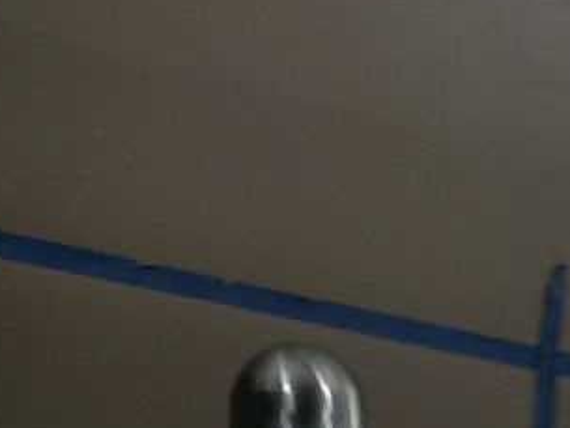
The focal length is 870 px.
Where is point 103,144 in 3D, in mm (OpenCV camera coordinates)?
(-61, -23, 287)

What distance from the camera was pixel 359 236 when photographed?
0.30 metres

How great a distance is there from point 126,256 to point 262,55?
83mm

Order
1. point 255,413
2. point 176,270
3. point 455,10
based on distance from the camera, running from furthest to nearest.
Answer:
point 455,10, point 176,270, point 255,413

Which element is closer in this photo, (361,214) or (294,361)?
(294,361)

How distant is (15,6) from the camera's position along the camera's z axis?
287 mm

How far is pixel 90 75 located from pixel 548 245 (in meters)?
0.17

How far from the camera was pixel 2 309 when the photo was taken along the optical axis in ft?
0.91

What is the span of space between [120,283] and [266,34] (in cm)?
9.8

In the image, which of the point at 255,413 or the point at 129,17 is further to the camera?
the point at 129,17

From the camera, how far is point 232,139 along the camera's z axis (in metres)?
0.29

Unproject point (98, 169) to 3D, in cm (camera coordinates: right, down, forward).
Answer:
(-6.2, -1.5, 28.6)

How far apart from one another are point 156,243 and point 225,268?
0.079 ft

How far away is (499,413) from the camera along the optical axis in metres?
0.30

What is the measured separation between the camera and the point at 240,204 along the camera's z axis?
0.958 ft

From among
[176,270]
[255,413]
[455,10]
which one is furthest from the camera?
[455,10]

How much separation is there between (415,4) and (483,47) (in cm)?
2.9

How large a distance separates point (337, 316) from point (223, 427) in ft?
0.17

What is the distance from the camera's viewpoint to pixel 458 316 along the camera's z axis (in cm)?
30.0

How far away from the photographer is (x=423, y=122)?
0.999 ft

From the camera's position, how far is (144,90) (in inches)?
11.45

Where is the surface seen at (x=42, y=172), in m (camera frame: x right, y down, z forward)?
(-0.080, -0.013, 0.283)
